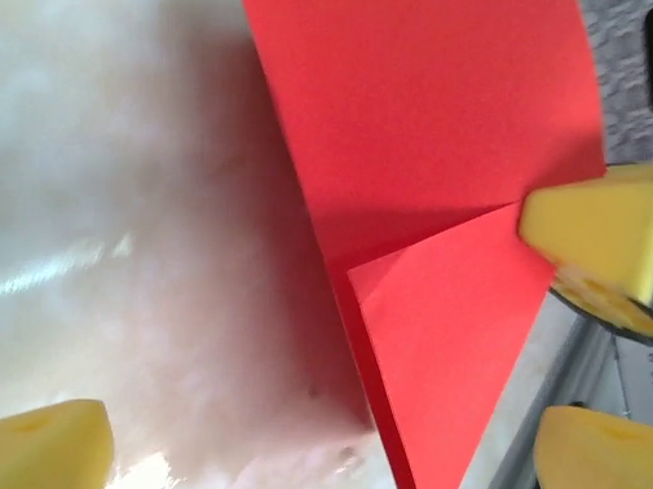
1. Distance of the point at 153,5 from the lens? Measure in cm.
17.8 cm
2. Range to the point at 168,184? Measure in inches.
6.9 in
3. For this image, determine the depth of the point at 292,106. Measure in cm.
13.4 cm
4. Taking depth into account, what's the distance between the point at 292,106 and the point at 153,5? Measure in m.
0.084 m
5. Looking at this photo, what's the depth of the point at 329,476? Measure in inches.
8.6 in
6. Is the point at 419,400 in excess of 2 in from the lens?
Yes
